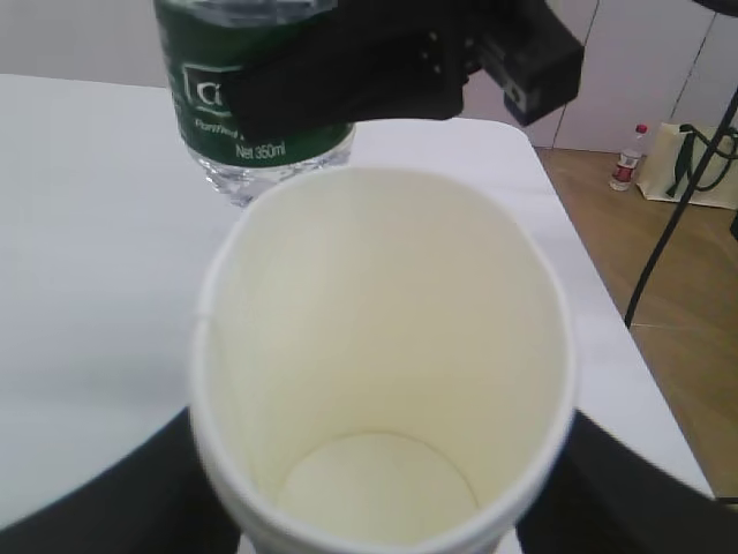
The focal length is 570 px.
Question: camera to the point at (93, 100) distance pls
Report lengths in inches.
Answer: About 18.4 inches from the camera.

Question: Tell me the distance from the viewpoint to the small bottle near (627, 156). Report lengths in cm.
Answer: Roughly 210.1 centimetres.

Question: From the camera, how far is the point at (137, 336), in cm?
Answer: Approximately 26.5 centimetres.

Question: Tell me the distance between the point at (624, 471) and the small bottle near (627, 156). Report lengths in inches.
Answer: It comes to 89.0 inches.

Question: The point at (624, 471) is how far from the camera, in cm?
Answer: Maybe 7.5 centimetres.

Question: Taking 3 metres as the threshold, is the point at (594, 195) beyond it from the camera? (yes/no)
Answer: no

